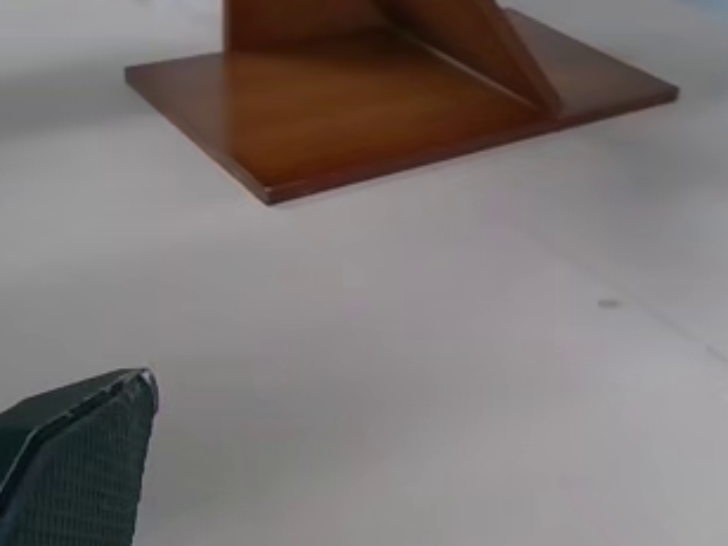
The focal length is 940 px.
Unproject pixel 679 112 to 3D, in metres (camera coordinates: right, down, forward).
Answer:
(0.189, -0.096, 0.559)

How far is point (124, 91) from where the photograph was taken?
513 millimetres

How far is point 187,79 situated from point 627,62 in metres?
0.29

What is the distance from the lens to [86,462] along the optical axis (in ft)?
0.27

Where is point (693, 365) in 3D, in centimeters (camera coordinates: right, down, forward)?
(12.4, 3.5, 34.6)

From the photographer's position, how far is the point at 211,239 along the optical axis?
39.5 cm

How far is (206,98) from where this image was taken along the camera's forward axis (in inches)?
19.80

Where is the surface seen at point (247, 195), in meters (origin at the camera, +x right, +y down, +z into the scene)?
(-0.054, -0.035, 0.429)

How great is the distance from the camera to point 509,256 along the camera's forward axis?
40.2 centimetres

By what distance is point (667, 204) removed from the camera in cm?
45.5

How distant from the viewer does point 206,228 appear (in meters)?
0.40

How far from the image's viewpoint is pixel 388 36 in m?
0.59

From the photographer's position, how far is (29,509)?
70mm
